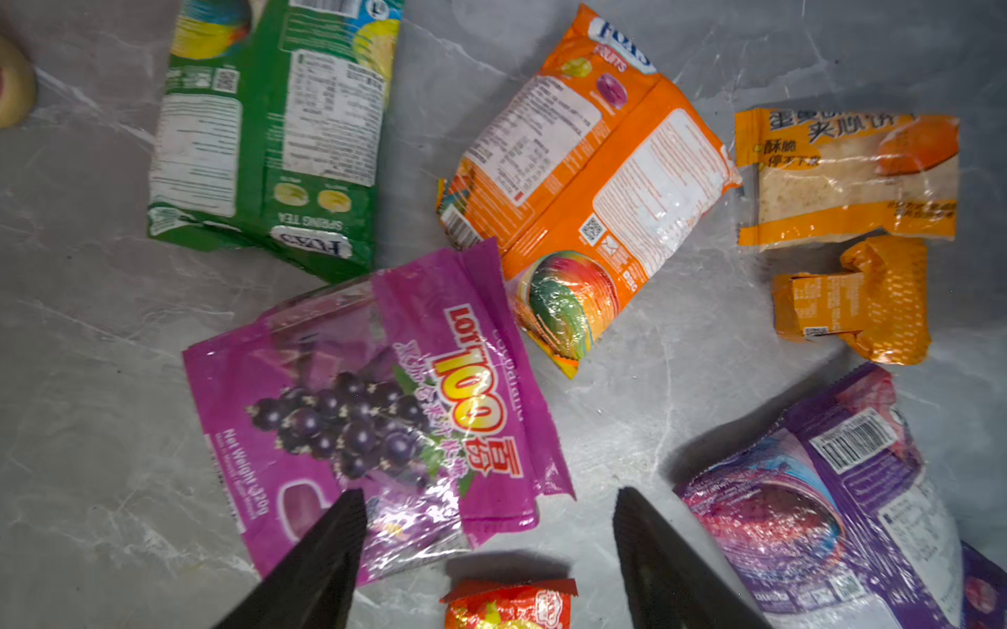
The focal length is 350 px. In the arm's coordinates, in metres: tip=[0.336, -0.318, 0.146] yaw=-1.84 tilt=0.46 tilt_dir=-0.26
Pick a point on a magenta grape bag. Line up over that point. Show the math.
Magenta grape bag: pixel (382, 408)
Going straight down, the gripper lands at: (488, 420)
Offset right in the picture ~ -0.051 m
Offset up in the picture ~ 0.007 m
Picture right, in the arm's axes = (cos(yaw), sin(yaw)) = (cos(-1.84), sin(-1.84)) = (-0.266, -0.964)
Picture up, in the arm's axes = (-sin(yaw), cos(yaw)) = (0.964, -0.266)
Move = offset right * picture right + offset up * picture up = -0.051 * (-0.266, -0.964) + 0.007 * (0.964, -0.266) = (0.020, 0.047) m
Target = tip + move = (0.336, -0.318) + (0.020, 0.047) = (0.356, -0.271) m
Distance to move = sqrt(0.020**2 + 0.047**2) = 0.051 m
Already lined up (within 0.02 m)? 0.051 >= 0.02, so no
